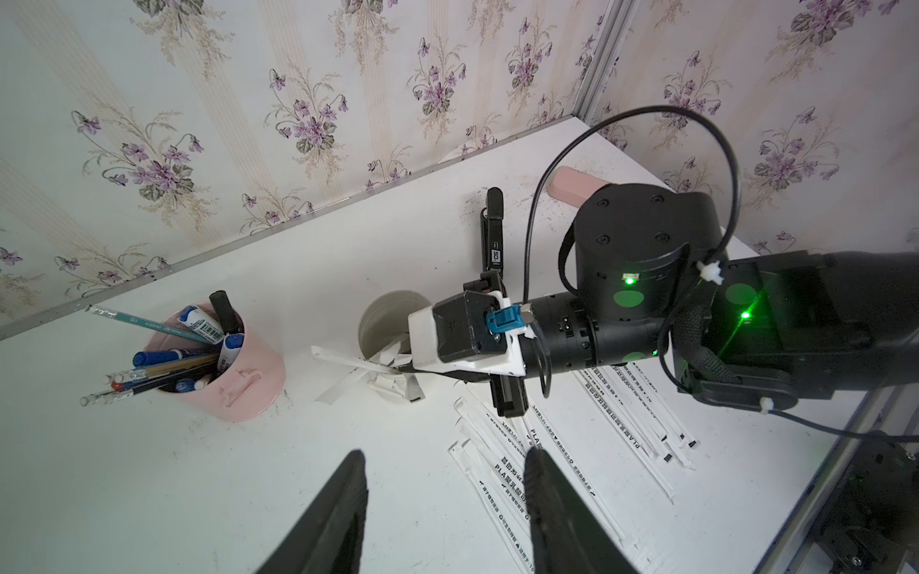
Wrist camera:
Distance between end-effector fingertips and the pen cup at (x=244, y=391)?
Answer:
I estimate 34.1 centimeters.
